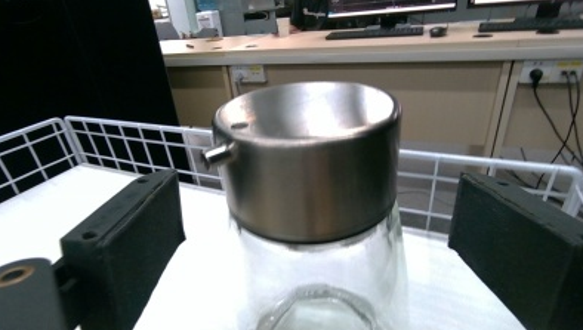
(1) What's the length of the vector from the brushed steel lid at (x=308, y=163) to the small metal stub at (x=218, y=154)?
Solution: about 2.2cm
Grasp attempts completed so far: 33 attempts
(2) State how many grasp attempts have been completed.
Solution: 33 attempts
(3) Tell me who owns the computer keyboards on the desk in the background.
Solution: I can't tell from the photo who owns the keyboards.
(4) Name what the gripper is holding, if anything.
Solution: Nothing; its jaws are open.
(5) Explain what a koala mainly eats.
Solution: A koala mainly eats eucalyptus leaves.
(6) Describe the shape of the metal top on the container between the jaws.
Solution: It is a short, round cylinder with a dished top.
